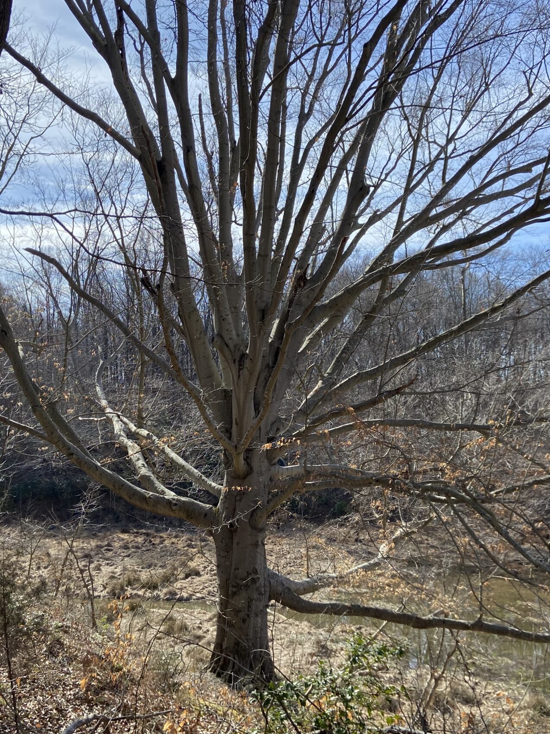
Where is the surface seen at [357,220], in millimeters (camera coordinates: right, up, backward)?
(1022, 1831, -8476)

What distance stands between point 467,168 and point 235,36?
3.05m

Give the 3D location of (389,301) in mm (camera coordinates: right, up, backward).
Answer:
(1211, 694, -7219)

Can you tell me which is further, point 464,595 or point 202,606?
point 202,606

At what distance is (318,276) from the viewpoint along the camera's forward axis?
298 inches

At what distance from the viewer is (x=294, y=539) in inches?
821

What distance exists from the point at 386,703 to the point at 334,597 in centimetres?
881

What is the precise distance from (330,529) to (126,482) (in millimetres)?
13189

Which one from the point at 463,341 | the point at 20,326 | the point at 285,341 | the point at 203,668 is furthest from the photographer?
the point at 463,341

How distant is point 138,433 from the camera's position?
8.11 m

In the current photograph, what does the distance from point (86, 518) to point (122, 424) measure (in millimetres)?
13408

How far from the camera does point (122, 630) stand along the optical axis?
9.68 metres

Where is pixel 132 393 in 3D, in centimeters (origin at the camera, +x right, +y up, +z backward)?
(-274, -50, -1276)

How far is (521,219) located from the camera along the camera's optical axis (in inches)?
234

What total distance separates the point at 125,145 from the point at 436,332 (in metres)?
12.4

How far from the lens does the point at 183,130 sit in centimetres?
745

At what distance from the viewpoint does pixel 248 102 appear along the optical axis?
592 centimetres

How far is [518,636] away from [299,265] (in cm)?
444

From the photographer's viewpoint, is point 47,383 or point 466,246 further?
point 47,383

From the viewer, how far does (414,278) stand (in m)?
8.40

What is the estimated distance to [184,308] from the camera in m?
7.32

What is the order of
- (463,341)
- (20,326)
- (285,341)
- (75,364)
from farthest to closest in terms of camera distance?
(463,341) → (20,326) → (75,364) → (285,341)

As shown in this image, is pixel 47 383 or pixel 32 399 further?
pixel 47 383
